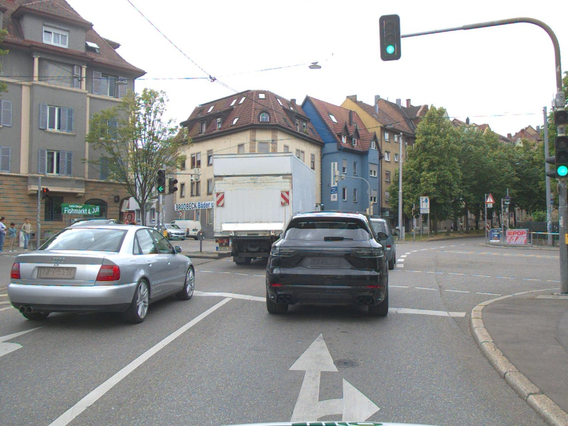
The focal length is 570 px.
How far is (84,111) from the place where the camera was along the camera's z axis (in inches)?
1800

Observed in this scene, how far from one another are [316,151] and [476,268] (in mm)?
51894

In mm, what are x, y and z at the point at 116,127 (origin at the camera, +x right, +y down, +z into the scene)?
(-13897, -6800, 48326)

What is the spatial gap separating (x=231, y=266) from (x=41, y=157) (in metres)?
29.7

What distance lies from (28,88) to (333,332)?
4233 cm

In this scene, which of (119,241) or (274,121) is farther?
(274,121)

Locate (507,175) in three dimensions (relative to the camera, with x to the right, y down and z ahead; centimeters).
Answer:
(2378, -378, 6008)

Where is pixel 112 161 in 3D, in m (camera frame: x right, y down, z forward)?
(-13.27, -3.82, 45.02)

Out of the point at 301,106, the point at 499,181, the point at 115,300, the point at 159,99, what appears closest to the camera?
the point at 115,300

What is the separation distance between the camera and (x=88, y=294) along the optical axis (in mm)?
7280

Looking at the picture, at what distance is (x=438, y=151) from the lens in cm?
5554

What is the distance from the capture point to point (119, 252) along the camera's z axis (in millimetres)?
7944

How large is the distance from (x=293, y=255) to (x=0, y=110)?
40.9 m

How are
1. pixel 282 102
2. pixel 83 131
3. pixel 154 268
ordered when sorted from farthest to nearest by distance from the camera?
1. pixel 282 102
2. pixel 83 131
3. pixel 154 268

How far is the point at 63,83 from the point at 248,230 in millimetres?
33423

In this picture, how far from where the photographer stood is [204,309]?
9.78 metres

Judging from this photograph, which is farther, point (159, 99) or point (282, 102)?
point (282, 102)

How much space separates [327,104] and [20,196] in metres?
42.3

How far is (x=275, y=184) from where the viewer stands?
58.0ft

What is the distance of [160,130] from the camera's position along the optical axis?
4054 centimetres

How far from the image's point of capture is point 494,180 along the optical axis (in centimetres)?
6457

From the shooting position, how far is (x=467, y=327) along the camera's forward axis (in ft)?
26.6
